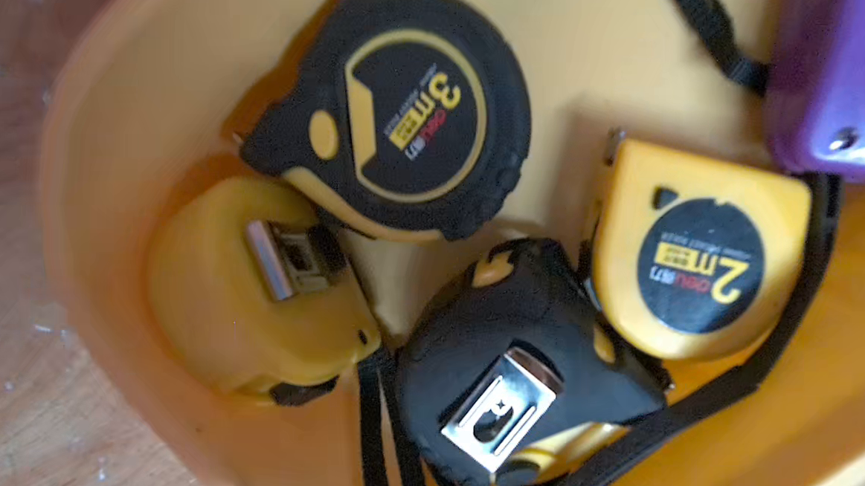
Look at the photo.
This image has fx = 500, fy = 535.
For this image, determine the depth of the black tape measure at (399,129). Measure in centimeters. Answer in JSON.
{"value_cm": 12.1}

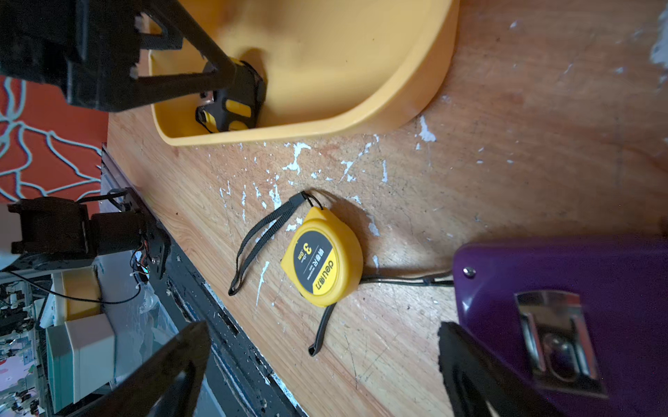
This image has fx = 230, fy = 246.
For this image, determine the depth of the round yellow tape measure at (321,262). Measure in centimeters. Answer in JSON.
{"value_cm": 15.4}

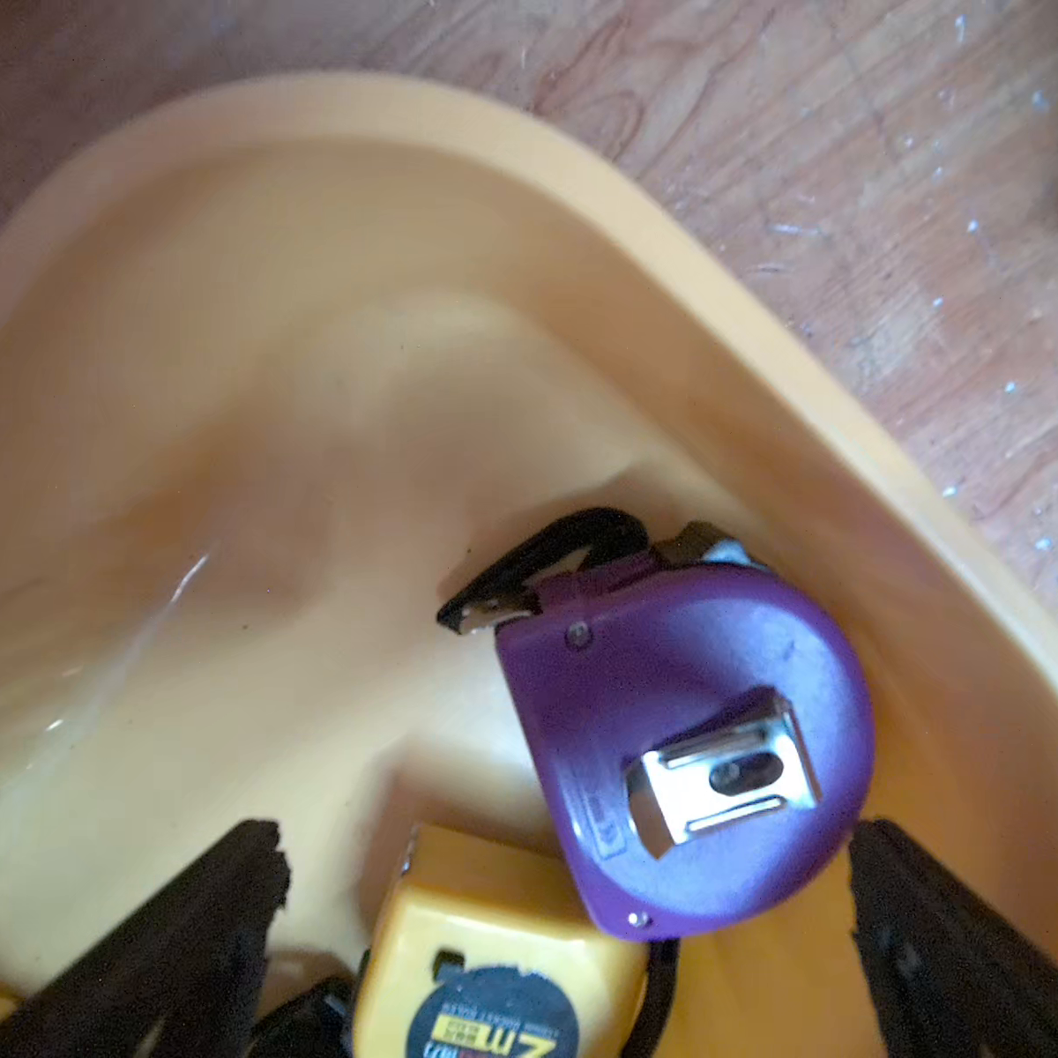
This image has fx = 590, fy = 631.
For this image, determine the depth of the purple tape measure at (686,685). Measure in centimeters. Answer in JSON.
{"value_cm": 10.6}

